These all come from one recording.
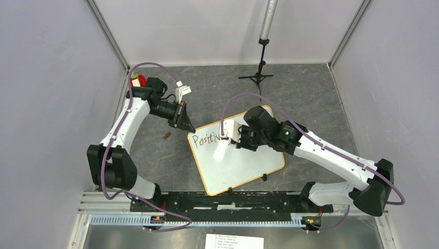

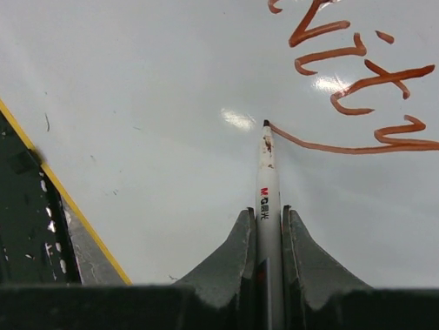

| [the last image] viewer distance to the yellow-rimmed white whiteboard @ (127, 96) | 21.9 cm |
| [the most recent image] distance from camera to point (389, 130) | 15.5 cm |
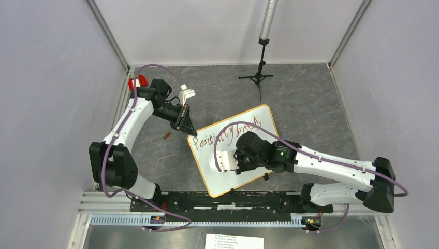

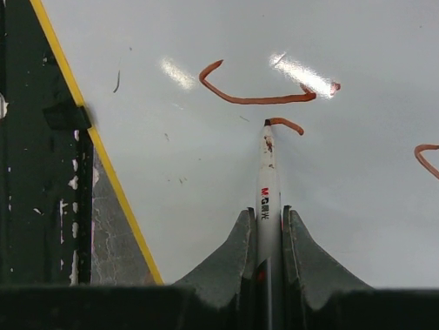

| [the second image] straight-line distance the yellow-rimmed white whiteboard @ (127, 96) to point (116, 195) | 7.3 cm |
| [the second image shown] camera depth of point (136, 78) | 21.0 cm |
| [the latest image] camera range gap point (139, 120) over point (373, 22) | 7.2 cm |
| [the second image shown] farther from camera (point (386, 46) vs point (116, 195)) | Point (116, 195) |
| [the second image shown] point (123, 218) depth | 26.7 cm |
